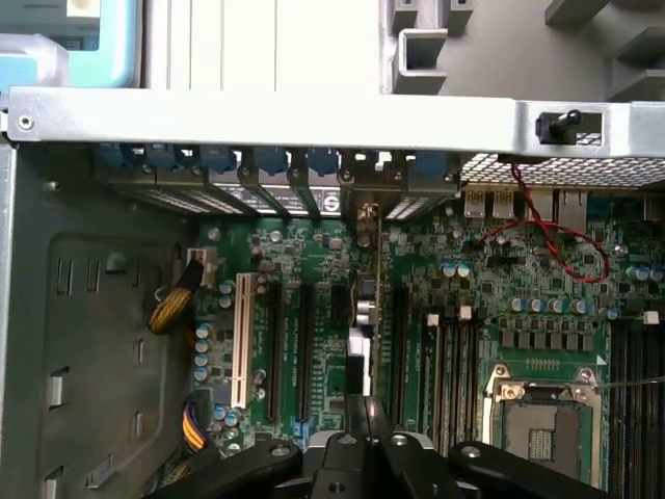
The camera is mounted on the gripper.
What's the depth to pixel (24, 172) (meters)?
0.133
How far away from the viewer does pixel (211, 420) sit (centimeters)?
26.8
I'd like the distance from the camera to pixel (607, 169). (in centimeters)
19.6
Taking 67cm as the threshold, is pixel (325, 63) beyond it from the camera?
no
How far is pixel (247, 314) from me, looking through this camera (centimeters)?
26.0
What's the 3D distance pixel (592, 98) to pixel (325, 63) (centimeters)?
19.1
